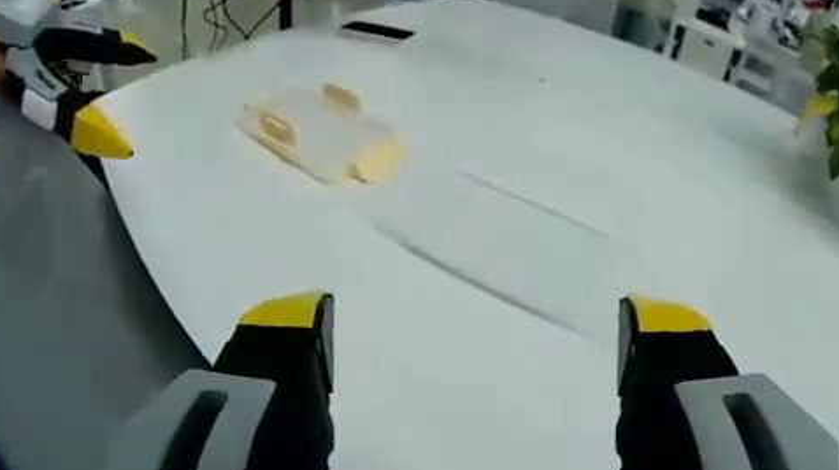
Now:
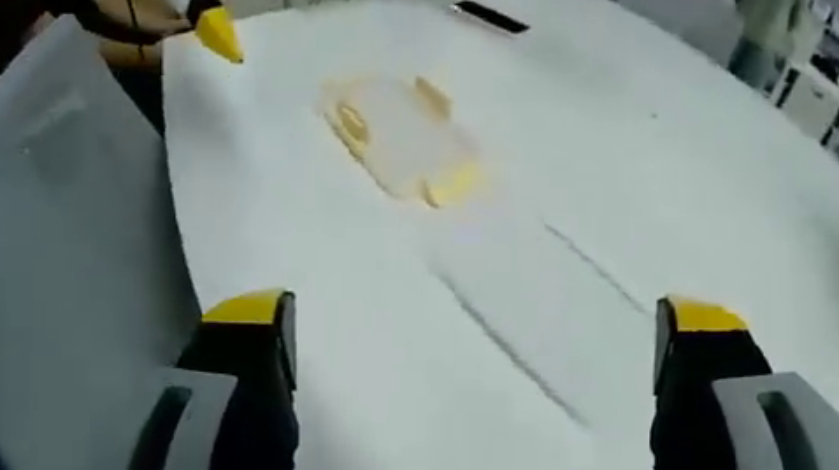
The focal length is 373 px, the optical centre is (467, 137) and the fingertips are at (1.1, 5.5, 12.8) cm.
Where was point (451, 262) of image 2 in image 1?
[394, 222]
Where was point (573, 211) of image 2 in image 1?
[494, 164]
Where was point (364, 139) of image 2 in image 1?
[289, 140]
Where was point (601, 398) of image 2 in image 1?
[574, 303]
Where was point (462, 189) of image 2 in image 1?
[388, 164]
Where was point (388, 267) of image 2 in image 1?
[337, 237]
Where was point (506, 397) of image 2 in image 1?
[475, 312]
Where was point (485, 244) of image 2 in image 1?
[419, 202]
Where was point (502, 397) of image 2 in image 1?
[472, 313]
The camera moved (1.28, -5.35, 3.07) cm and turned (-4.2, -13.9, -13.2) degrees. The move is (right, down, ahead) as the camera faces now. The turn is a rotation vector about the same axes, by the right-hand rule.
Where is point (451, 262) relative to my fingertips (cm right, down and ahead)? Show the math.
Same point in image 1: (394, 222)
Lens distortion: small
With the camera's turn undone = (394, 222) rotated by (4.2, 13.9, 13.2) degrees = (471, 184)
Parallax in y = 184 − 262 = -78 px
Pixels from centre = 184 − 137 = 47 px
Depth = (focal length × move down − pixels from centre × move ahead) / parallax = (373 × (-5.35) − 47 × 3.07) / (-78) = (-1995.55 − 144.29) / (-78) = -2139.84 / (-78) = 27.4 cm
Right of the camera ≈ -1.2 cm
Down from the camera ≈ 9.6 cm
Offset = (right, down, depth) − fingertips = (-1.2, 9.6, 27.4) − (1.1, 5.5, 12.8) = (-2.3, 4.1, 14.6) cm
If I closed now, would that point be between the fingertips? no
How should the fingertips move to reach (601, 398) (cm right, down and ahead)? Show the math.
Same point in image 1: (574, 303)
Lens distortion: too large to triangulate
Depth ≈ 19.5 cm
Right of the camera ≈ 9.1 cm
Down from the camera ≈ 17.8 cm
Offset = (right, down, depth) − fingertips = (9.1, 17.8, 19.5) − (1.1, 5.5, 12.8) = (8.0, 12.3, 6.7) cm
If I closed now, would that point be between the fingertips? no
